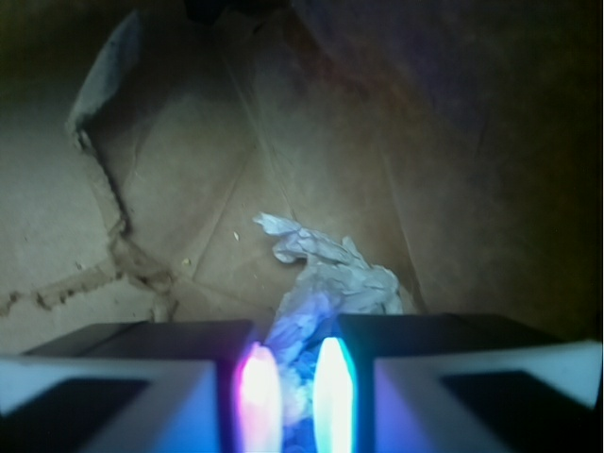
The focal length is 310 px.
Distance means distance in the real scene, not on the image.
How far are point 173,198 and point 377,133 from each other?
0.064 m

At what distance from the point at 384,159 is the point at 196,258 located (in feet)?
0.212

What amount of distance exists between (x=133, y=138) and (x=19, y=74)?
0.045 metres

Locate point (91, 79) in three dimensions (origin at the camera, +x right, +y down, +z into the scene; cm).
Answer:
(-4.5, -3.5, 6.8)

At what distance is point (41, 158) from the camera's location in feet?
0.282

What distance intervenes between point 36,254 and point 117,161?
3.4 centimetres

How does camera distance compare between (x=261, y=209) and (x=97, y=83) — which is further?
(x=261, y=209)

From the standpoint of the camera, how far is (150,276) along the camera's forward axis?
3.43 inches

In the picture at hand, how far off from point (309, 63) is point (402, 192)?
0.049 m

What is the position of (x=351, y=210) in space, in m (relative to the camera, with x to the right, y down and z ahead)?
(0.021, -0.006, 0.101)

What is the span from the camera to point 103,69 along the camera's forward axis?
68 millimetres

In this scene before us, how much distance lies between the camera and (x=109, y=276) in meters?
0.086

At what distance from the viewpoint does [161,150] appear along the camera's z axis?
9.1cm

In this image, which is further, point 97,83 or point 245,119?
point 245,119

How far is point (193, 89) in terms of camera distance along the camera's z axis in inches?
3.83

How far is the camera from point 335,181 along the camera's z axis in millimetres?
101

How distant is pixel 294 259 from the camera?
4.01 inches

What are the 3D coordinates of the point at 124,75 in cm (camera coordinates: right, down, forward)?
(-4.0, -3.9, 7.4)

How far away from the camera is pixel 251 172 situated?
0.332 feet
